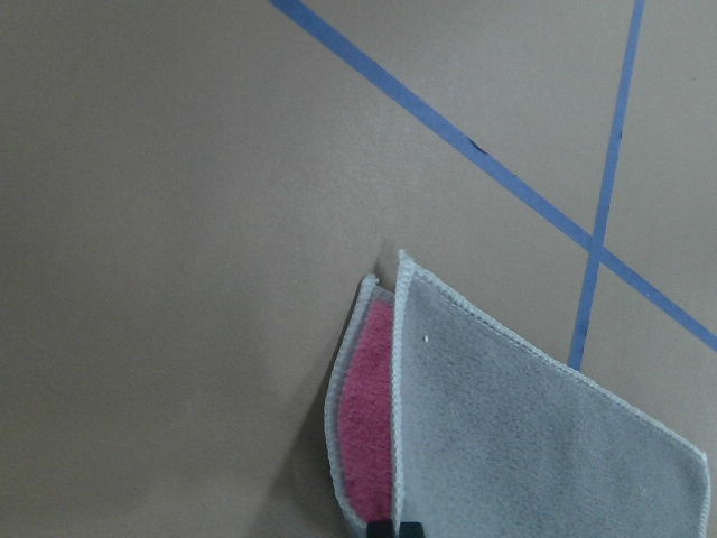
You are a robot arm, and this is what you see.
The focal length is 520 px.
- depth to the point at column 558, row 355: 10.4 inches
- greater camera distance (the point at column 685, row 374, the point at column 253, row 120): The point at column 685, row 374
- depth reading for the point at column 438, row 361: 8.5 inches
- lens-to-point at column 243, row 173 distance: 7.5 inches
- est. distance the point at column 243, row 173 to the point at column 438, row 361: 4.3 inches
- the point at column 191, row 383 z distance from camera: 6.8 inches
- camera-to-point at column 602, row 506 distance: 10.2 inches
